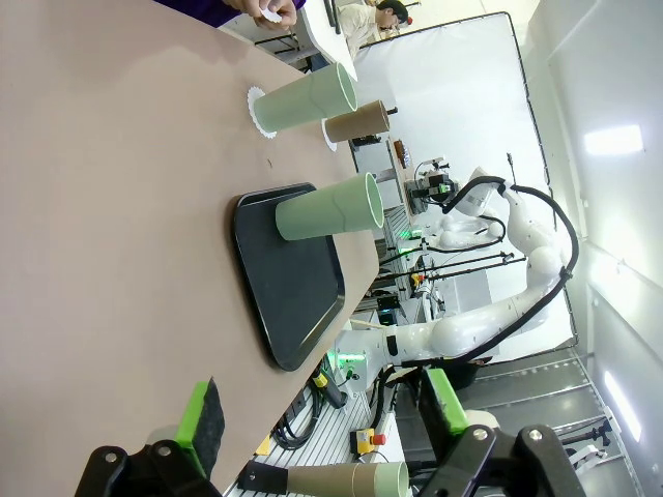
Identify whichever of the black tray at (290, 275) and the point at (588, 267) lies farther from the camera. The point at (588, 267)
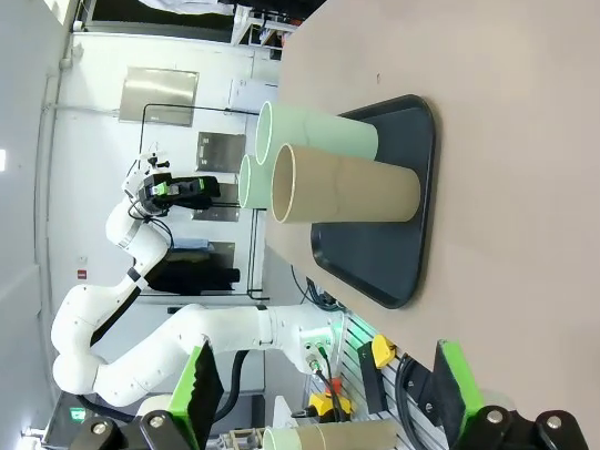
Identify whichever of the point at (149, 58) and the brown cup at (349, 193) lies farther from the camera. The point at (149, 58)
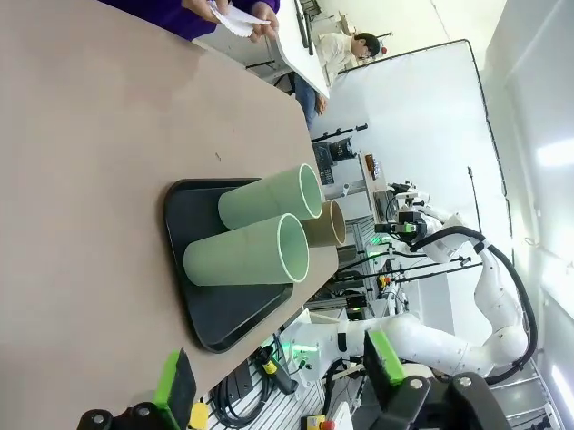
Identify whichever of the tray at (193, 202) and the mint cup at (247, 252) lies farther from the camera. The tray
